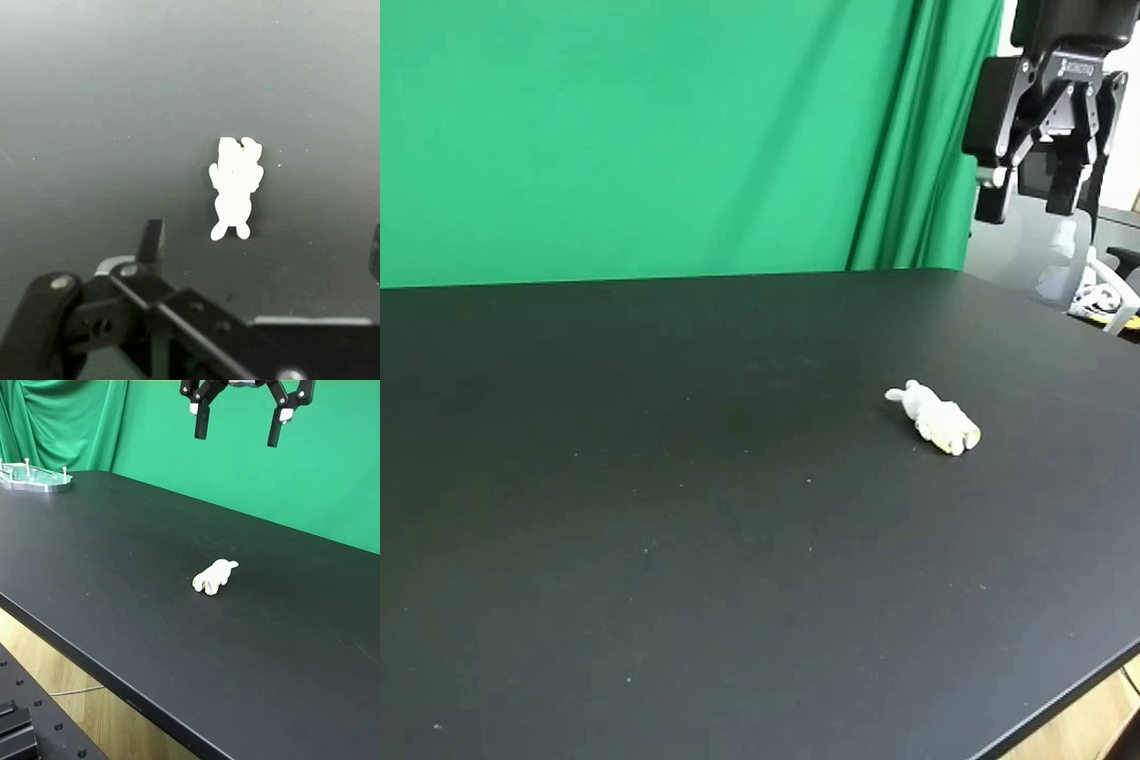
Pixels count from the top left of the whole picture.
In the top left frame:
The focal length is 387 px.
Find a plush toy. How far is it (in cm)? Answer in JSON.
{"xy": [233, 184], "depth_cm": 35.5}
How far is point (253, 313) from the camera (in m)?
0.41
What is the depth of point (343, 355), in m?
0.09
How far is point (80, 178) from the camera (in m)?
0.38
